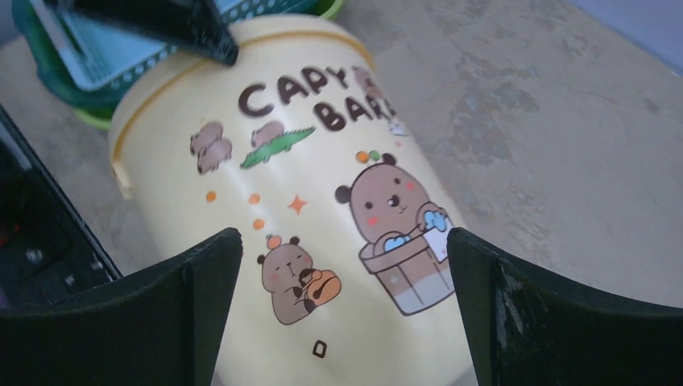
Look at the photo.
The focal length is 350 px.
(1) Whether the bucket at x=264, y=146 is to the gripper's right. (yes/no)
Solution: No
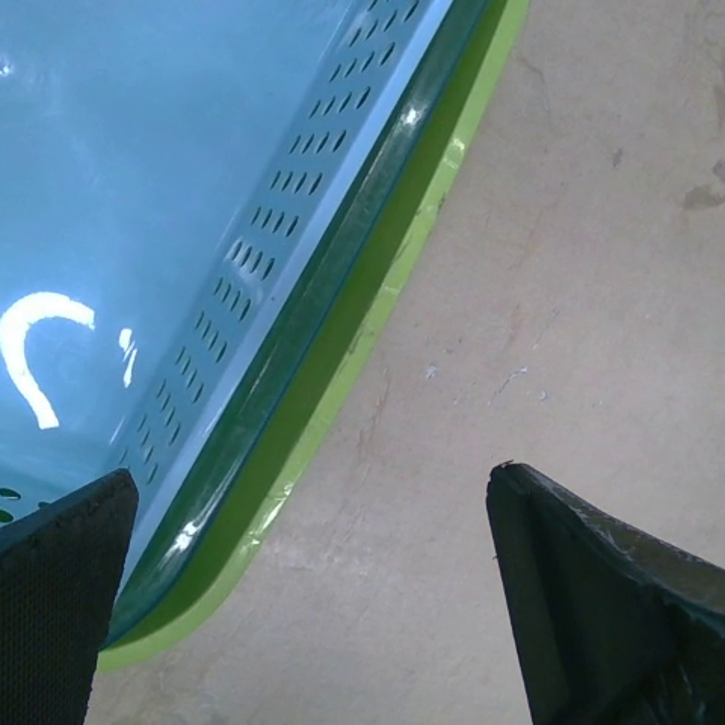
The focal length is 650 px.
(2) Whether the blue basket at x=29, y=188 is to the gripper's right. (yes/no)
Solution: No
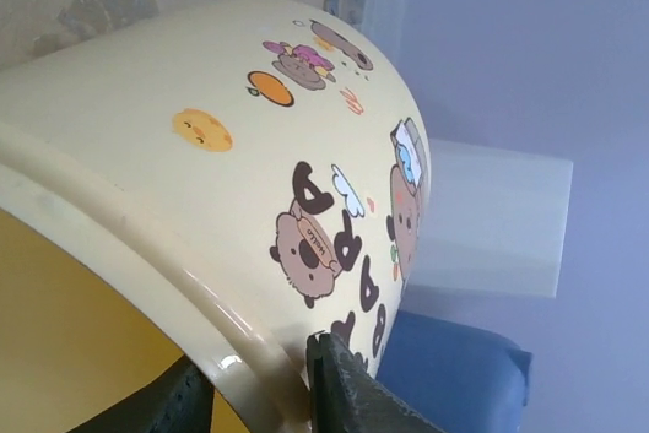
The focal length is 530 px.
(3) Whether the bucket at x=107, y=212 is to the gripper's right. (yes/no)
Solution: No
